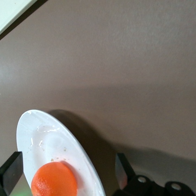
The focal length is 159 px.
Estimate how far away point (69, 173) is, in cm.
24.8
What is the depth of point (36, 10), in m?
0.240
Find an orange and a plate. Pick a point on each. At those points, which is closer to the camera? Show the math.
Orange: pixel (54, 182), depth ≈ 22.8 cm
Plate: pixel (41, 136), depth ≈ 28.9 cm
Depths: 22.8 < 28.9
Closer to the camera: orange
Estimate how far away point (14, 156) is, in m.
0.135
